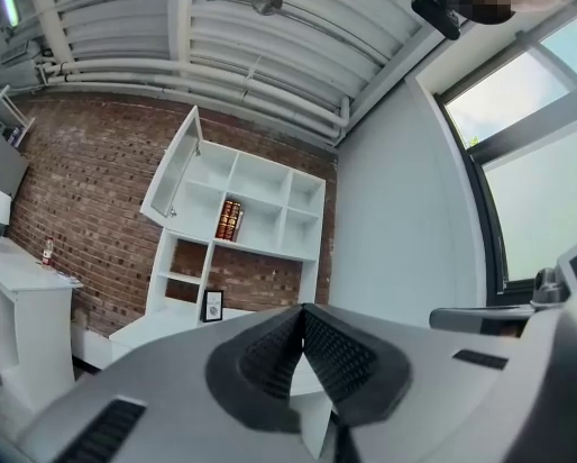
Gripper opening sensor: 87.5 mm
depth of the surface at x=385, y=187
(in centimeters) Return JSON.
=> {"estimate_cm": 109}
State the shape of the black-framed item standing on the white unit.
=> It is rectangular.
Give me the range from the camera to the surface at x=452, y=252. (in centimeters) Return JSON.
=> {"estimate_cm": 59}
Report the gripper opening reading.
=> 87.5 mm
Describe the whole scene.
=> A white shelving unit with an open cabinet door stands against a red-brown brick wall, holding a few books and a black-framed item. White pipes run below a ribbed white ceiling, and a dark-framed window lets in light on the right. Part of the gripper fills the foreground, and a white piece of furniture is on the left.
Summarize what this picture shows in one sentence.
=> A wide-angle view from a gripper shows a room with a brick wall, a white shelving unit, exposed ceiling pipes and a large window.
